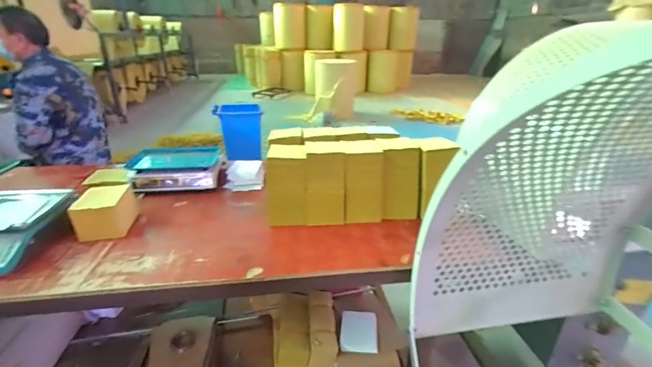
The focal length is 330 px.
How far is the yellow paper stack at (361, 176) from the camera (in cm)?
108.6
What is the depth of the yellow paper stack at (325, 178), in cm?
106.4
